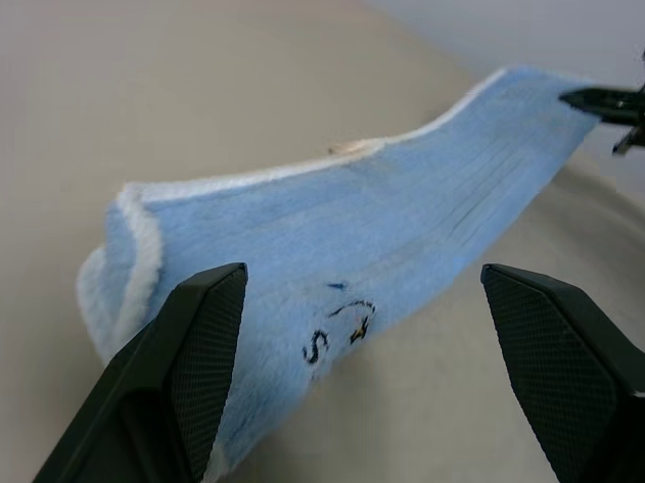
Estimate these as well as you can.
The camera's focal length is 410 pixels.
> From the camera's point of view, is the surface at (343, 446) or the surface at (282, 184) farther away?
The surface at (282, 184)
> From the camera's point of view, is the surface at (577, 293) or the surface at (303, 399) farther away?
The surface at (303, 399)
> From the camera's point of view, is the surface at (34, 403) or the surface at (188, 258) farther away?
The surface at (188, 258)
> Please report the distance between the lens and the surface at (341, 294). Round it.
Around 7 inches
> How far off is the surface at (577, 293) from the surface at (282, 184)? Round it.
Around 6 inches
